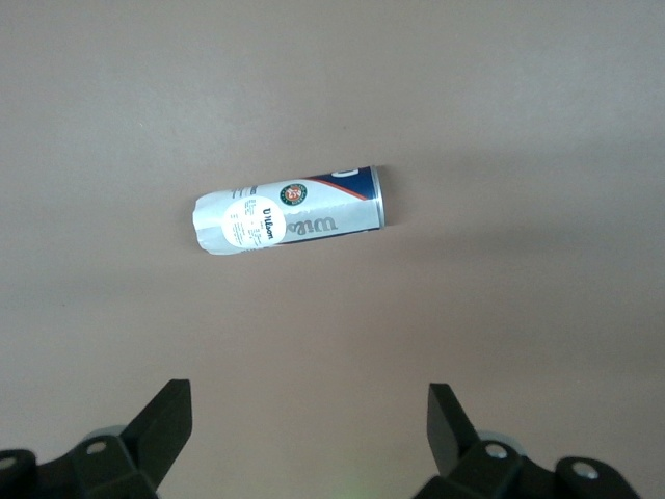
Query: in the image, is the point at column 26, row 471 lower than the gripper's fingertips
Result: Yes.
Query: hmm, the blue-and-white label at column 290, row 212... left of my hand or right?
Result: Left.
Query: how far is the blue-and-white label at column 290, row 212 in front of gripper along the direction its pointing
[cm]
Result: 28.3 cm.
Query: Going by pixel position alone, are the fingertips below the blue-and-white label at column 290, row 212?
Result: Yes.
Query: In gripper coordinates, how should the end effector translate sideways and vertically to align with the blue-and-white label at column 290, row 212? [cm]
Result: 4.0 cm to the left, 8.3 cm up.
